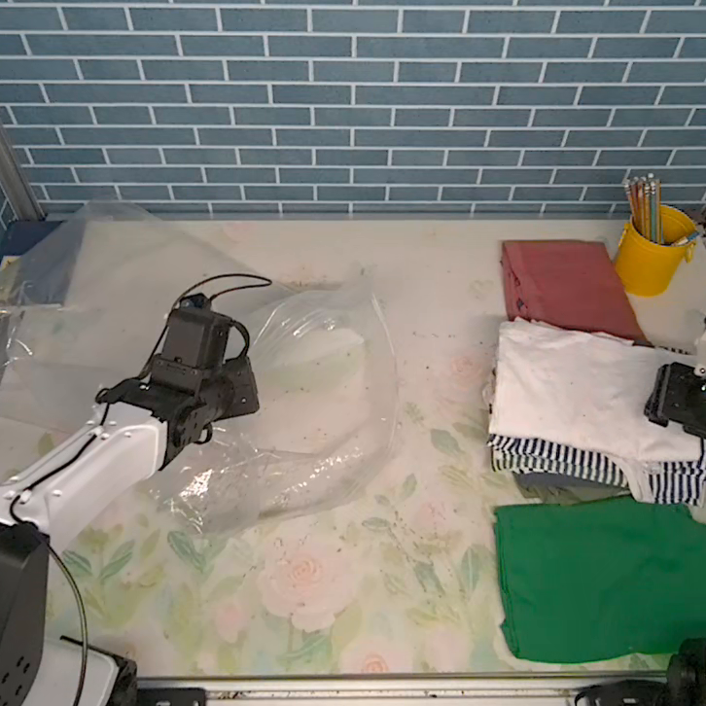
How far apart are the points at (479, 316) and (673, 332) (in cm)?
29.2
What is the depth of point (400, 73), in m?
1.050
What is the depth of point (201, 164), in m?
1.185
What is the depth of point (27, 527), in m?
0.460
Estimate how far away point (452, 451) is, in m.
0.958
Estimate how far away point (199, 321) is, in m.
0.697
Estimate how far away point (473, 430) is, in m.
0.981
